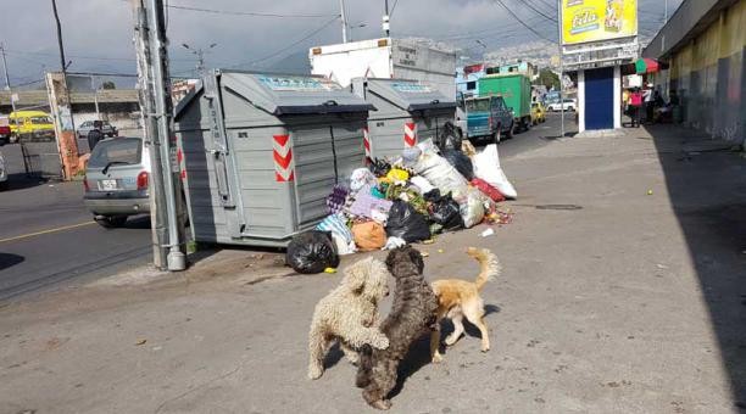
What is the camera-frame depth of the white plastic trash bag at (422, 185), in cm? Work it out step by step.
Opposite edges: (413, 176), (429, 192)
Physical span across the line of sight ~ 34.6 cm
Span in the image = sqrt((429 - 413)**2 + (192 - 176)**2) = 23 px
Focal length ~ 560 px
Depth = focal length * physical span / span in the image = 560 * 34.6 / 23 = 842.4 cm
